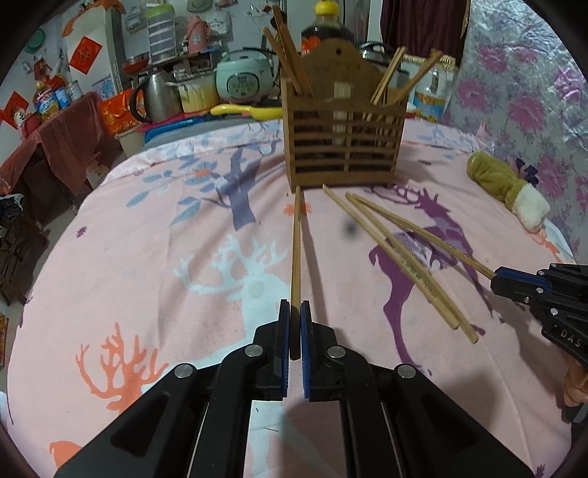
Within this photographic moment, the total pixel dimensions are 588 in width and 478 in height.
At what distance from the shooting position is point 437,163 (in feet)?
1.146

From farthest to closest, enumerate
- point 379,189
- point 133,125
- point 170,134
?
point 133,125
point 170,134
point 379,189

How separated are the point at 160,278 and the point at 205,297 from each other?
5.3 cm

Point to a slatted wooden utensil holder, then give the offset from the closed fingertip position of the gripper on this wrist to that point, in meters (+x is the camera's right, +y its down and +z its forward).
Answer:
(343, 142), offset (0.056, -0.160, 0.105)

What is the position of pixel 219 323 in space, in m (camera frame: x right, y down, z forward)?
(-0.055, 0.053, 0.152)

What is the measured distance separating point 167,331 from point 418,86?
860 mm

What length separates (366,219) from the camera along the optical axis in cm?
23.2

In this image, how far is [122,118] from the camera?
3.765 ft

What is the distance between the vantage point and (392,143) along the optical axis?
0.243 meters

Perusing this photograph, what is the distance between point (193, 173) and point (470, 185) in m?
0.471

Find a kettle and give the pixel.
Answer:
(156, 97)

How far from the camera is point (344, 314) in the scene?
6.23 inches

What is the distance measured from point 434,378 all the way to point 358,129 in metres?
0.255

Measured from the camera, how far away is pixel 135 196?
0.280 m

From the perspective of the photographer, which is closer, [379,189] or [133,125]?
[379,189]

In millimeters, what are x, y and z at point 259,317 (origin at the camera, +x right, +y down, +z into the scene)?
(-26, 48, 157)

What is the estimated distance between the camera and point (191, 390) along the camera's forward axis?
0.190 feet

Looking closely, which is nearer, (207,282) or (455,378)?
(455,378)

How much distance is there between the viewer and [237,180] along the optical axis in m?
0.283
